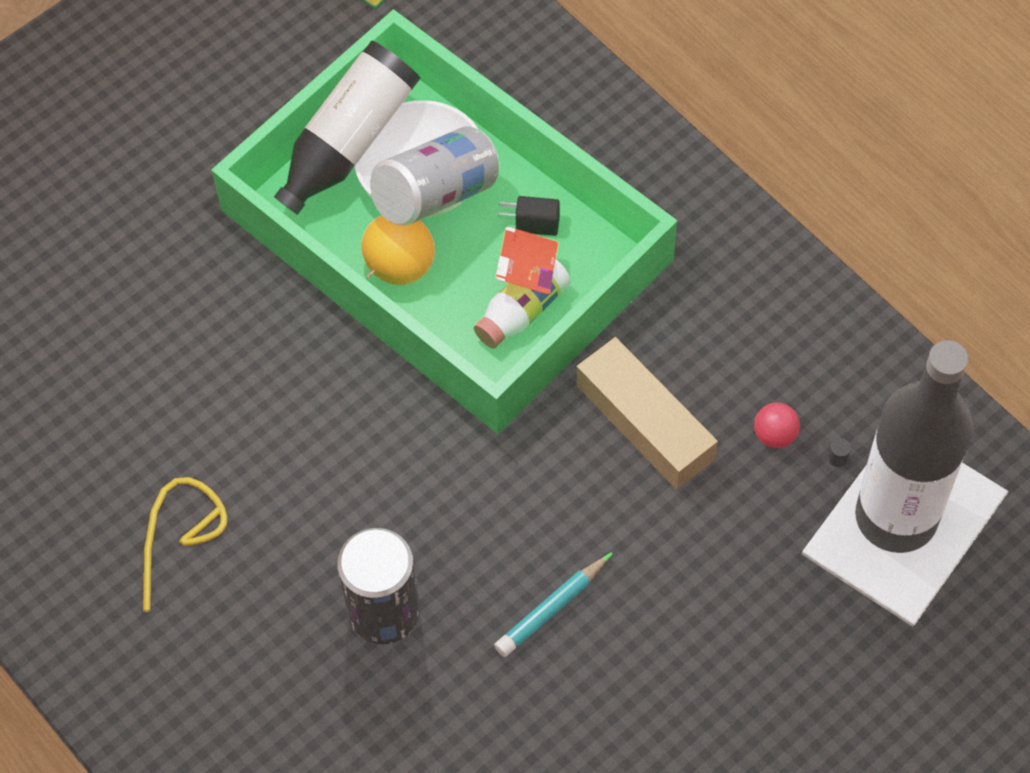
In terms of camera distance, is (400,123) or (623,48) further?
(623,48)

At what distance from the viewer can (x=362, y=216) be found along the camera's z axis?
2294 millimetres

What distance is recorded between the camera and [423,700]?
2.060m

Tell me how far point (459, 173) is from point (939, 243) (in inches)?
47.92

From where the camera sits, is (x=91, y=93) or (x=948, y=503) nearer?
(x=948, y=503)

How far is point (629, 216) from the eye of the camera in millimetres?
2244

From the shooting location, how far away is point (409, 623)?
6.782 ft

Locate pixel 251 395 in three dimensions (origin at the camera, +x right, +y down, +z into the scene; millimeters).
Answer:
(-256, 9, 2205)

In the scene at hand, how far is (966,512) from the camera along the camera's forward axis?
2.051 meters

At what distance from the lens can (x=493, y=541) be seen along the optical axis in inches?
83.89

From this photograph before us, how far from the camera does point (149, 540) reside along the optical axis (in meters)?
2.130

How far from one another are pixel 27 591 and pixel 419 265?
1.590ft

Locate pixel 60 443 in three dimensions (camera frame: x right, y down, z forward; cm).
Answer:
(-43.7, 5.5, 218.4)

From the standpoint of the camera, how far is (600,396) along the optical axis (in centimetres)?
216.7

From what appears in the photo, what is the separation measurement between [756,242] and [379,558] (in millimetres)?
546

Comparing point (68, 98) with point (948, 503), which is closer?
point (948, 503)

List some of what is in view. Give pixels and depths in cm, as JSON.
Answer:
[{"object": "bottle", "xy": [347, 124], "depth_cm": 221.9}, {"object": "card", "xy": [527, 260], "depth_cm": 220.2}]

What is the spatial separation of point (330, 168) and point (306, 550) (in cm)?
37.8
